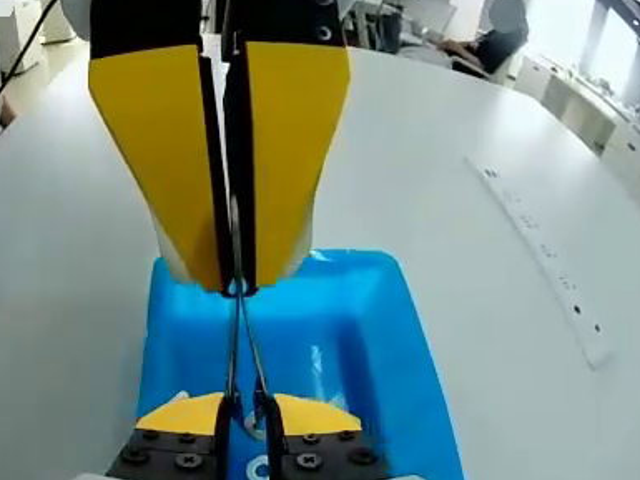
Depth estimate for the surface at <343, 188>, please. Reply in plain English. Somewhere near 309 millimeters.
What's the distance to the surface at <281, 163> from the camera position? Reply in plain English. The surface at <281, 163> sits about 62 millimeters away.
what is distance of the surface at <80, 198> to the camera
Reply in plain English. It's 233 millimeters away.
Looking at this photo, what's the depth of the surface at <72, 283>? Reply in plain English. It's about 181 millimeters away.
